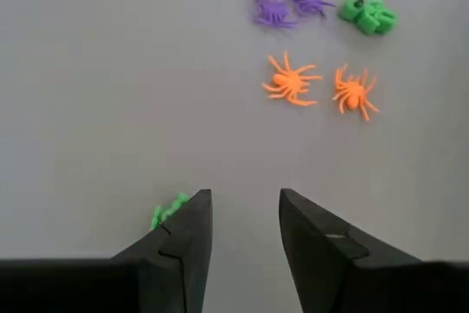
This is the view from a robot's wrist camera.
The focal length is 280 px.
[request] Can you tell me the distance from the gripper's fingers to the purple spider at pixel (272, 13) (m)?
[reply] 0.126
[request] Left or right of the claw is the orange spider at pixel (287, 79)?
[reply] right
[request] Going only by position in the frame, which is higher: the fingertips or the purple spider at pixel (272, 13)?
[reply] the purple spider at pixel (272, 13)
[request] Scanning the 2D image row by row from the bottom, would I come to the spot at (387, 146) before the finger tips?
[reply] no
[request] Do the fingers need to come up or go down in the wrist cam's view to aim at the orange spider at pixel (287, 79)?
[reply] up
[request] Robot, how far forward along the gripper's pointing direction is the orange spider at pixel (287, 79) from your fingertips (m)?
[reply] 0.072
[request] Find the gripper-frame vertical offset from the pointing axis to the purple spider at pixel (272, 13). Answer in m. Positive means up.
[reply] 0.077
